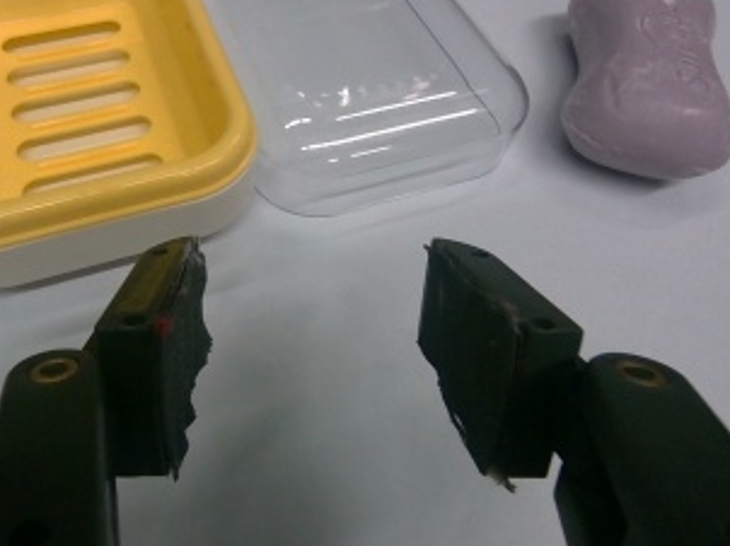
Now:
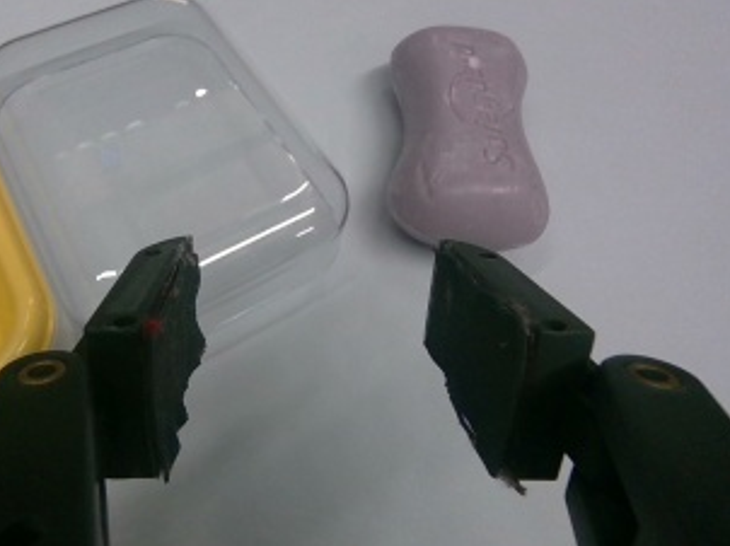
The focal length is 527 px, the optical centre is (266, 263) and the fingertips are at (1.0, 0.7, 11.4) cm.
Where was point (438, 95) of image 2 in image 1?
[630, 22]
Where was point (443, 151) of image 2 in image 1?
[635, 66]
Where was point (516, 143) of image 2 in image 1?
[709, 70]
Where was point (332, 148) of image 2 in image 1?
[511, 54]
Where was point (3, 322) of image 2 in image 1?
[190, 148]
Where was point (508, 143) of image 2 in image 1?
[702, 69]
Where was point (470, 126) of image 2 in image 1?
[663, 50]
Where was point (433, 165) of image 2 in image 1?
[624, 77]
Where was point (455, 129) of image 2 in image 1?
[648, 50]
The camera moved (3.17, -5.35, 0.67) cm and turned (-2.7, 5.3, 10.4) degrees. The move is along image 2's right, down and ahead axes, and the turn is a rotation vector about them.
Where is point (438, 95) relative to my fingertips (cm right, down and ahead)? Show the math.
Match in image 1: (630, 22)
Lens distortion: small
Without the rotation = (630, 22) rotated by (2.7, -5.3, -10.4) degrees = (521, -51)
Disparity in y = -51 - 95 = -146 px
Pixels from centre = -51 - 263 = -314 px
Depth = (focal length * move down - pixels from centre * move ahead) / disparity = (527 * (-5.35) - (-314) * 0.67) / (-146) = (-2819.45 - (-210.38)) / (-146) = -2609.07 / (-146) = 17.9 cm
Right of the camera = (x - centre x) * depth / focal length = (438 - 266) * 17.9 / 527 = 5.8 cm
Down from the camera = (y - centre y) * depth / focal length = (95 - 263) * 17.9 / 527 = -5.7 cm
Offset = (right, down, depth) - fingertips = (5.8, -5.7, 17.9) - (1.0, 0.7, 11.4) = (4.8, -6.4, 6.5) cm
Between the fingers? no
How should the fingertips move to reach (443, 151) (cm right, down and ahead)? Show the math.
Match in image 1: (635, 66)
Lens distortion: small
Without the rotation = (635, 66) rotated by (2.7, -5.3, -10.4) degrees = (532, -8)
Disparity in y = -8 - 151 = -159 px
Pixels from centre = -8 - 263 = -271 px
Depth = (focal length * move down - pixels from centre * move ahead) / disparity = (527 * (-5.35) - (-271) * 0.67) / (-159) = (-2819.45 - (-181.57)) / (-159) = -2637.88 / (-159) = 16.6 cm
Right of the camera = (x - centre x) * depth / focal length = (443 - 266) * 16.6 / 527 = 5.6 cm
Down from the camera = (y - centre y) * depth / focal length = (151 - 263) * 16.6 / 527 = -3.5 cm
Offset = (right, down, depth) - fingertips = (5.6, -3.5, 16.6) - (1.0, 0.7, 11.4) = (4.6, -4.2, 5.2) cm
Between the fingers? no
